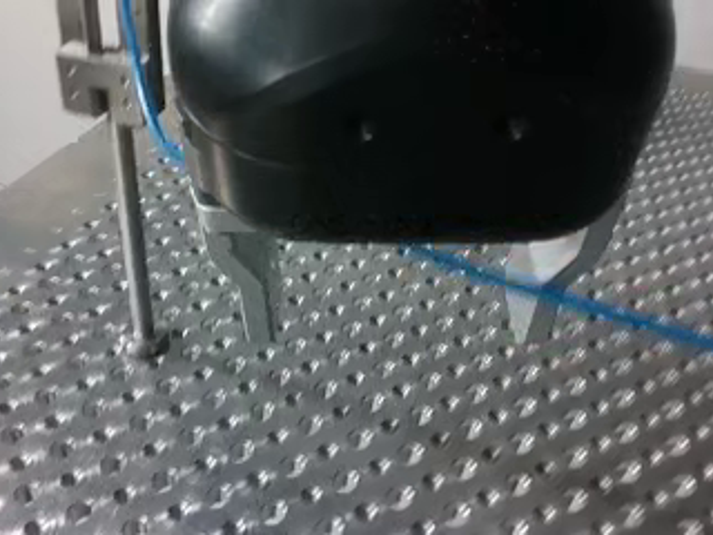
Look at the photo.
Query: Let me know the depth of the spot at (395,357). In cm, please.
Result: Approximately 29.6 cm.
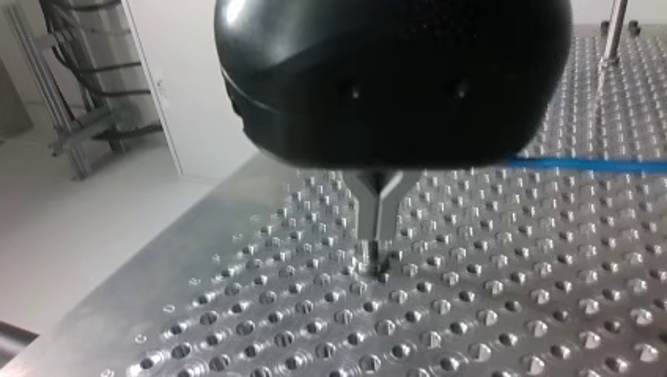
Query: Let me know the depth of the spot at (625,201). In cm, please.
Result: Approximately 27.4 cm.
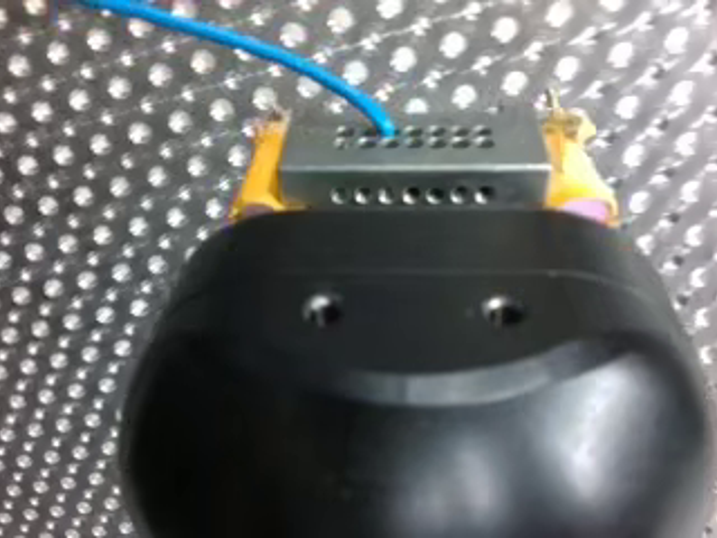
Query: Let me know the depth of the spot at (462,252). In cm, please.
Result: Approximately 10.0 cm.
